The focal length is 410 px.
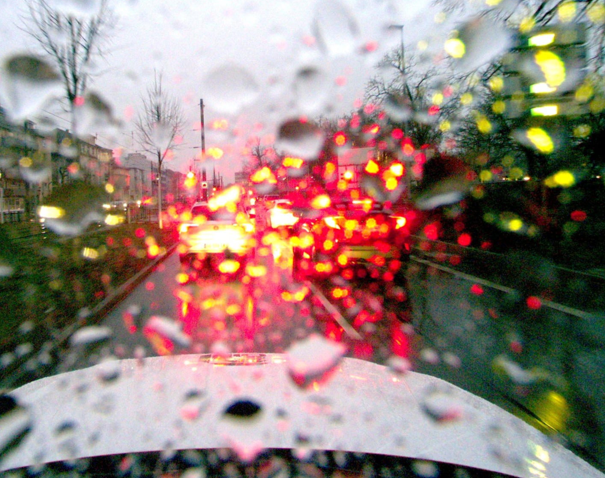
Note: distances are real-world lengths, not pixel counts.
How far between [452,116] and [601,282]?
16.6 ft

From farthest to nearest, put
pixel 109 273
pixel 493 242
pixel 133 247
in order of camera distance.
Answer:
pixel 493 242
pixel 133 247
pixel 109 273

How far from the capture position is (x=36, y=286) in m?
6.35

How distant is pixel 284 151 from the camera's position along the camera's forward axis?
17.4 m

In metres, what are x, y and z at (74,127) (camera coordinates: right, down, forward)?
(-4.72, -2.24, 7.70)

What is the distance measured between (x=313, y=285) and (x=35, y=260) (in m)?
6.78

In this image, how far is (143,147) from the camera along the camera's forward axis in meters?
16.6

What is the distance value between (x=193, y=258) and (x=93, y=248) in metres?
4.58

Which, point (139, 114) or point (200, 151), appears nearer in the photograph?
point (139, 114)

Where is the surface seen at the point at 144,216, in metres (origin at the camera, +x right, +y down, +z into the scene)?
(-9.53, -1.28, 23.53)

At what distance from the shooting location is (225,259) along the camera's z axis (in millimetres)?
8804

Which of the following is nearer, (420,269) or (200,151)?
(420,269)

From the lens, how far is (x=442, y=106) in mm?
11336

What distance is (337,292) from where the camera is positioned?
25.3ft

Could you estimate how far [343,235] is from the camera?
7.78 meters

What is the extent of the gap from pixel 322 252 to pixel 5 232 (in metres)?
19.1

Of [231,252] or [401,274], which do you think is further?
[231,252]

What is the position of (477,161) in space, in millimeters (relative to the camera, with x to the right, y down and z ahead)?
(4361, -2004, 11499)

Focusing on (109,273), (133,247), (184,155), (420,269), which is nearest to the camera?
(109,273)

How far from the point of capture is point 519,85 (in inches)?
426

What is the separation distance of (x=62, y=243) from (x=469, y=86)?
516 inches

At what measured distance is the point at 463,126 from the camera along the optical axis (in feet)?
37.6

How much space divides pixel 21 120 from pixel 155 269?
77.8 meters
